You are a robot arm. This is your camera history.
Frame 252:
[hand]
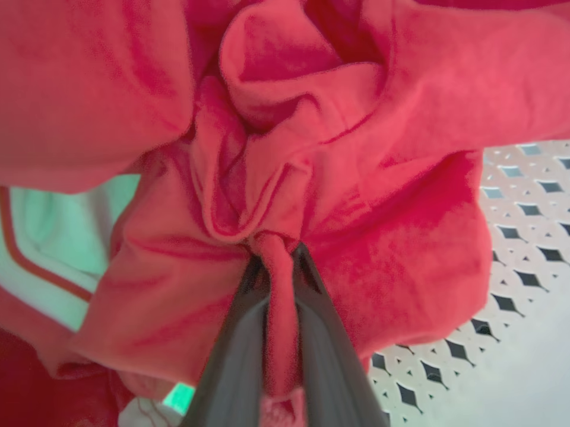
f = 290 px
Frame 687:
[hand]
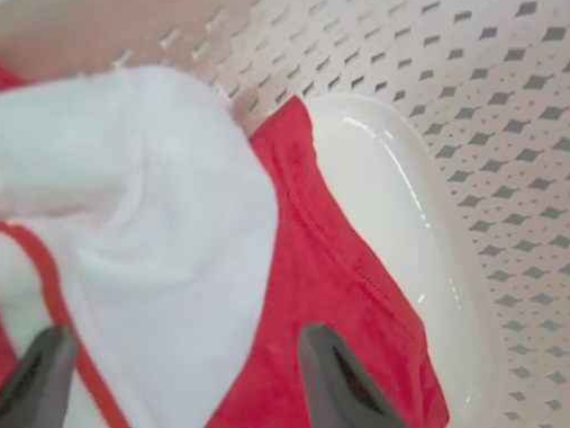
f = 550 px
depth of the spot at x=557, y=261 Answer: 21.9 centimeters
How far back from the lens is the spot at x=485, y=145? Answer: 21.9 centimeters
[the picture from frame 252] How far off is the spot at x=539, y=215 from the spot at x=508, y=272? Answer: 2.6 centimeters
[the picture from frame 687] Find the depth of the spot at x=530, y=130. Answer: 20.6 centimeters
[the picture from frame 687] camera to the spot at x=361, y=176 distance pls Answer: 24.1 centimeters
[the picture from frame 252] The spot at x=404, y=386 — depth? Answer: 11.3 centimeters
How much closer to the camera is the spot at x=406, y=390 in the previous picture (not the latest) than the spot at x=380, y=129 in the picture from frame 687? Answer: 12.9 centimeters
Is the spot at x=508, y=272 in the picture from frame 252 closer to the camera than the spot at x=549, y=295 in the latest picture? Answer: yes
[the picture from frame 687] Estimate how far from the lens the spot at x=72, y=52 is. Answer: 11.9 centimeters
